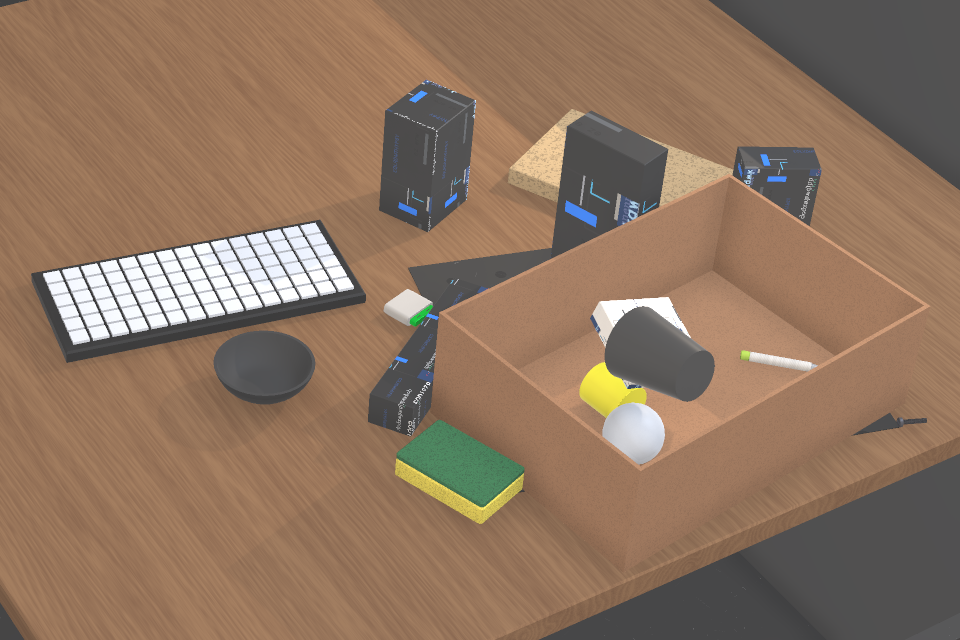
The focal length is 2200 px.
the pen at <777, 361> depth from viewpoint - 214 centimetres
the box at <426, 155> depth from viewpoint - 222 centimetres
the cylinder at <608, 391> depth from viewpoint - 204 centimetres
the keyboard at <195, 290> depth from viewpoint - 214 centimetres
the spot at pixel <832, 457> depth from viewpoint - 205 centimetres
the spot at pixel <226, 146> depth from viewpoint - 237 centimetres
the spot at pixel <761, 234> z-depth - 218 centimetres
